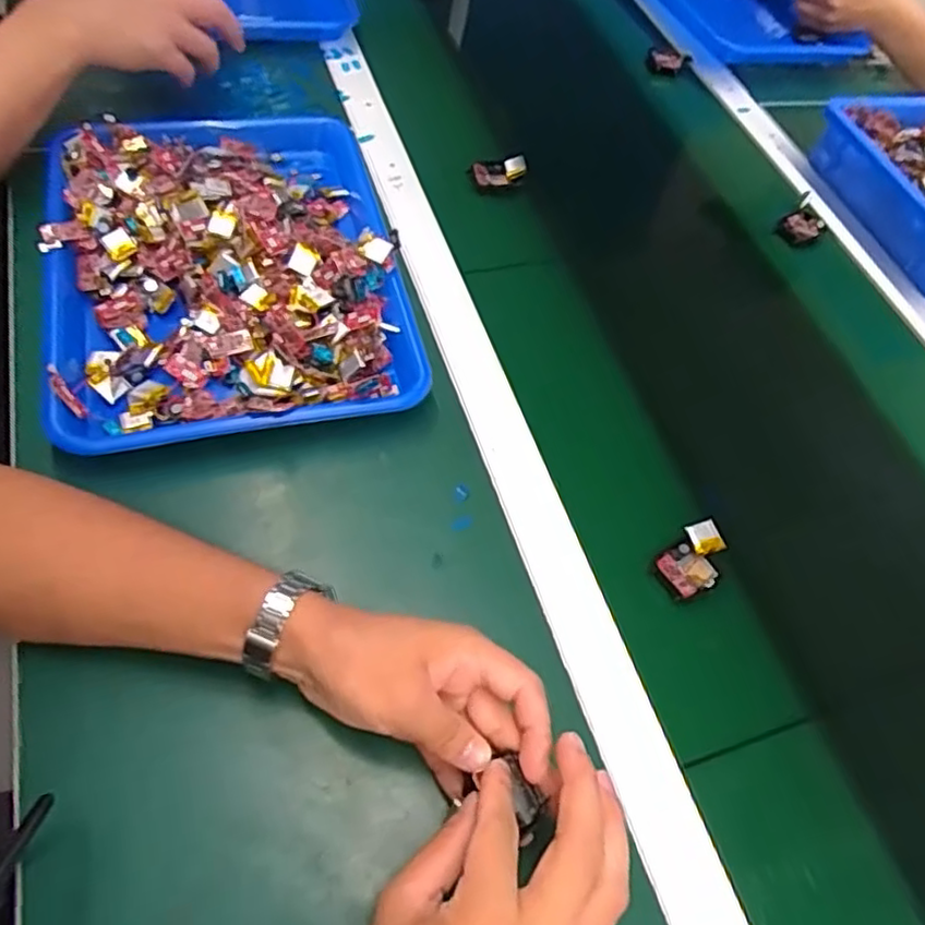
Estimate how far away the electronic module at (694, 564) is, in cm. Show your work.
Opposite edges: (664, 584), (723, 538)
Real size ≈ 5.1 cm
Size in pixels = sqrt((723 - 664)^2 + (584 - 538)^2) = 75 px
Focal length ≈ 710 px
Distance = focal length * real size / size in pixels = 710 * 5.1 / 75 = 48.3 cm
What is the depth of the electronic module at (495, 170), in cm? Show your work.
Opposite edges: (472, 177), (527, 168)
Real size ≈ 5.4 cm
Size in pixels = sqrt((527 - 472)^2 + (177 - 168)^2) = 56 px
Distance = focal length * real size / size in pixels = 710 * 5.4 / 56 = 68.5 cm
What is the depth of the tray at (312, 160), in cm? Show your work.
Opposite edges: (41, 355), (427, 355)
Real size ≈ 29.7 cm
Size in pixels = 427 - 41 = 386 px
Distance = focal length * real size / size in pixels = 710 * 29.7 / 386 = 54.6 cm
